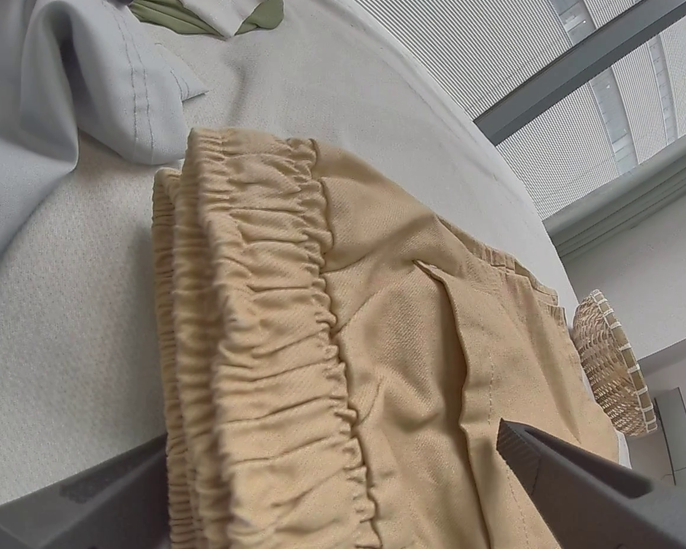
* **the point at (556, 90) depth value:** 973 mm.
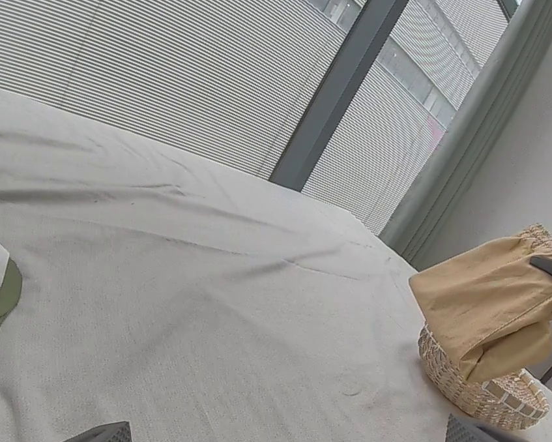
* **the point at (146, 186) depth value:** 657 mm.
